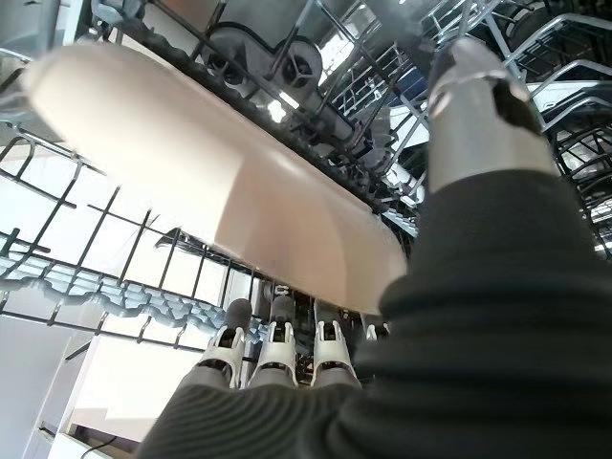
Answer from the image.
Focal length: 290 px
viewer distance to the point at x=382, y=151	240 mm
